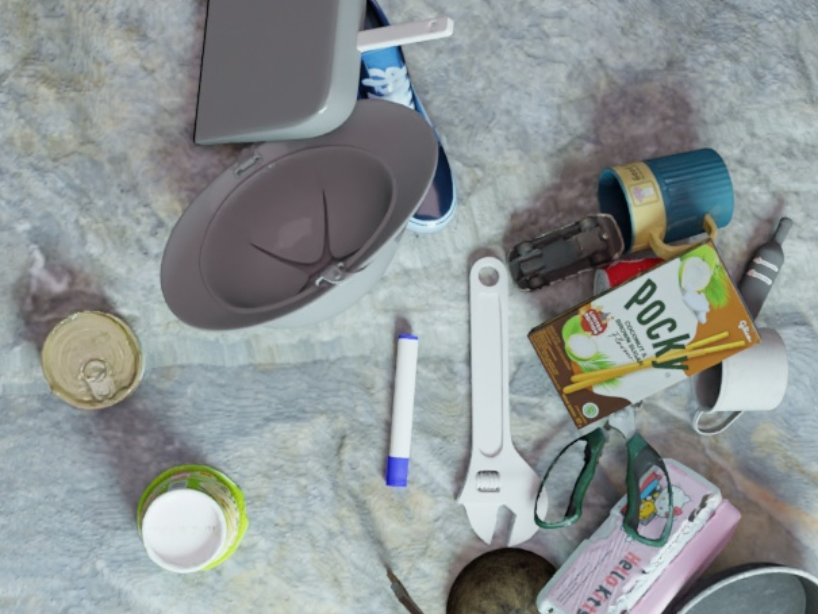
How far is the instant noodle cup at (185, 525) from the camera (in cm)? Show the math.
Edges: (136, 518), (248, 518)
Real size ≈ 9.8 cm
Size in the image = 248 - 136 = 112 px
Focal length ≈ 1240 px
Distance = focal length * real size / size in the image = 1240 * 9.8 / 112 = 108.5 cm
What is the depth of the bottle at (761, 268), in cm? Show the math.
Edges: (789, 217), (744, 304)
Real size ≈ 9.6 cm
Size in the image = sqrt((789 - 744)^2 + (304 - 217)^2) = 98 px
Distance = focal length * real size / size in the image = 1240 * 9.6 / 98 = 121.5 cm
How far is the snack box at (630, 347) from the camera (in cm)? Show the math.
Edges: (552, 383), (737, 289)
Real size ≈ 18.9 cm
Size in the image = sqrt((737 - 552)^2 + (383 - 289)^2) = 208 px
Distance = focal length * real size / size in the image = 1240 * 18.9 / 208 = 112.7 cm
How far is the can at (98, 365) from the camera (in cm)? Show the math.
Edges: (40, 358), (144, 358)
Real size ≈ 9.2 cm
Size in the image = 144 - 40 = 104 px
Distance = focal length * real size / size in the image = 1240 * 9.2 / 104 = 109.7 cm
